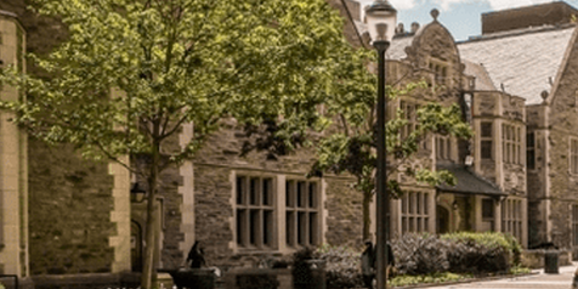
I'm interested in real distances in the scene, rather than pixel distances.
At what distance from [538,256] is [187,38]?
25.3 meters

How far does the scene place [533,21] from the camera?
77753 millimetres

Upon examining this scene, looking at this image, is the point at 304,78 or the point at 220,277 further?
the point at 220,277

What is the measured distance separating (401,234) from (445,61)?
9.21 m

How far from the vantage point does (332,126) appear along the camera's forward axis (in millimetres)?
31800

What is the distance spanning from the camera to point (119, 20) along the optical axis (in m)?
18.6

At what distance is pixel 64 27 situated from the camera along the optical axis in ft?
75.4

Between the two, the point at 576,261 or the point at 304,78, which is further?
the point at 576,261

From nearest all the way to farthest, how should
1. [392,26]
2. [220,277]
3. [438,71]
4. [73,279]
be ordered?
1. [392,26]
2. [73,279]
3. [220,277]
4. [438,71]

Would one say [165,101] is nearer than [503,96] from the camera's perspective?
Yes

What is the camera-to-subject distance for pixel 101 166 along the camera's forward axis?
75.3 feet

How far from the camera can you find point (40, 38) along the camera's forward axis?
22.6 meters

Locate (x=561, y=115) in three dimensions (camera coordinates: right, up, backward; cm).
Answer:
(1275, 133, -4651)

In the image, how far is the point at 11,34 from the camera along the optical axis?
781 inches

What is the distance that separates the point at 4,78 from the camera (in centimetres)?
1851

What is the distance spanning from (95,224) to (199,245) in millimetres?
4232

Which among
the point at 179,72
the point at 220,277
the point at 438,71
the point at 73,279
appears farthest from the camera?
the point at 438,71

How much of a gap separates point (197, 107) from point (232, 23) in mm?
1729

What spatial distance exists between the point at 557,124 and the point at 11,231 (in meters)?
31.9

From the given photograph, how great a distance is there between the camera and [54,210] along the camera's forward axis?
2189cm

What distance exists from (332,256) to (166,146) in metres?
5.33

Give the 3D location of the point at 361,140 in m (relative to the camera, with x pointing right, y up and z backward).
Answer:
(1.85, 0.11, -25.96)

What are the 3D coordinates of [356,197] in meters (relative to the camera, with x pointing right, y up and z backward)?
(2.19, -1.72, -32.87)
